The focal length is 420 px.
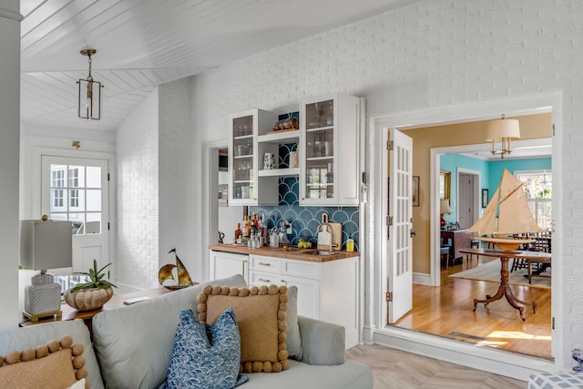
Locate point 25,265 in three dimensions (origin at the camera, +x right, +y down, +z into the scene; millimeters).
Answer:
(-1358, 363, 2139)

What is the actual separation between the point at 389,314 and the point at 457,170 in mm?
6248

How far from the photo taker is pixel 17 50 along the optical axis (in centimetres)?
196

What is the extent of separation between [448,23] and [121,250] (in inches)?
211

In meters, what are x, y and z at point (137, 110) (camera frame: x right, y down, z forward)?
(-2.25, -1.22, 6.09)

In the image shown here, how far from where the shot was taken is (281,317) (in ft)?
7.39

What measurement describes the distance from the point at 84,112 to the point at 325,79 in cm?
341

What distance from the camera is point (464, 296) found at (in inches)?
223

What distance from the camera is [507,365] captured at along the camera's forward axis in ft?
10.6

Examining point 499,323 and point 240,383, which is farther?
point 499,323

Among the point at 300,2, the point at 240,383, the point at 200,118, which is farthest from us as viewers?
the point at 200,118

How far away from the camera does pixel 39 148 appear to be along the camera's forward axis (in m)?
5.86

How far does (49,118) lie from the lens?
5.79m

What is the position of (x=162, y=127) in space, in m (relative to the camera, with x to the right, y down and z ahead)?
(-1.75, -0.90, 5.68)

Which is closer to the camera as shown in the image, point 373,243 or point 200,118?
point 373,243

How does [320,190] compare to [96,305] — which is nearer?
[96,305]

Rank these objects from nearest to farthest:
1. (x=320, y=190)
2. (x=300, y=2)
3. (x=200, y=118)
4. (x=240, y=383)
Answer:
1. (x=240, y=383)
2. (x=300, y=2)
3. (x=320, y=190)
4. (x=200, y=118)

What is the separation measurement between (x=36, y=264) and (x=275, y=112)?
10.3 feet

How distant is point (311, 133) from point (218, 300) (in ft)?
7.15

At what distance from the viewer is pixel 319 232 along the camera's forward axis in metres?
4.31

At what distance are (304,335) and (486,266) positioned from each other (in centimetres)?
730

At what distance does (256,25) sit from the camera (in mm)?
3775

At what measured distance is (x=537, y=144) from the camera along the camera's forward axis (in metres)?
5.74
